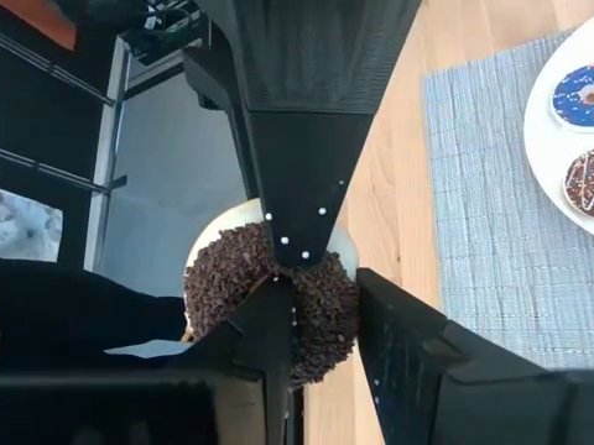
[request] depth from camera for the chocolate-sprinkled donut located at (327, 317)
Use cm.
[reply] Around 10.3 cm
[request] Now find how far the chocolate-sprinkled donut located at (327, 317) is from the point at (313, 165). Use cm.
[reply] Around 3.9 cm
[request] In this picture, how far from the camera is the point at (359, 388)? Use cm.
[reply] Around 33.4 cm
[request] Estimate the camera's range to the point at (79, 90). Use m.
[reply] Around 2.183 m
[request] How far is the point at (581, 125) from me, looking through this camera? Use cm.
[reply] Around 27.9 cm
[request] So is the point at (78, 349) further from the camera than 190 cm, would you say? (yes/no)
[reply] No
